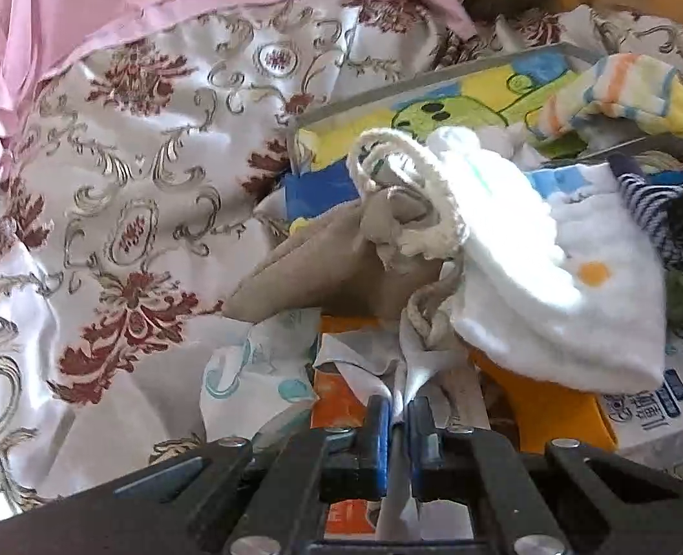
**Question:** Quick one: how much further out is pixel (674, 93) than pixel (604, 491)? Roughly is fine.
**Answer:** 25 cm

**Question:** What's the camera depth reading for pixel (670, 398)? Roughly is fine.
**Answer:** 18 cm

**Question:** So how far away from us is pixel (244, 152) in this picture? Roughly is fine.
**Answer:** 52 cm

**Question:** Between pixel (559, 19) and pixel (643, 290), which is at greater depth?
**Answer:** pixel (559, 19)

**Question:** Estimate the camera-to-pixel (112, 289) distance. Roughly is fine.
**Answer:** 39 cm

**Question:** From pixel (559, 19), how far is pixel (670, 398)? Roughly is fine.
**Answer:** 58 cm

